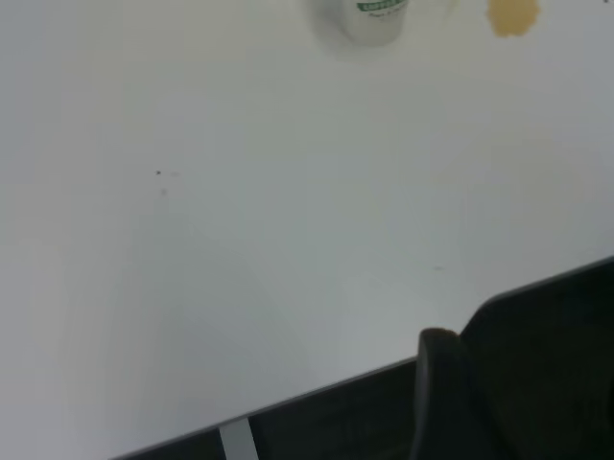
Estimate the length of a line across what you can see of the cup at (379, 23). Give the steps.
True span ~ 6.2 cm
Edge pixels: (342, 23), (402, 23)
Span in the image = 402 - 342 = 60 px
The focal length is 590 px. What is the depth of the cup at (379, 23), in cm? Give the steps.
Depth = focal length * true span / span in the image = 590 * 6.2 / 60 = 61.0 cm
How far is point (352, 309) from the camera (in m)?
0.494
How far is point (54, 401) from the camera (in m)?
0.477
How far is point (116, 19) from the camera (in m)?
0.632
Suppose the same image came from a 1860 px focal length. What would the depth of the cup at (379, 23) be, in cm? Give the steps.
Depth = focal length * true span / span in the image = 1860 * 6.2 / 60 = 192.2 cm
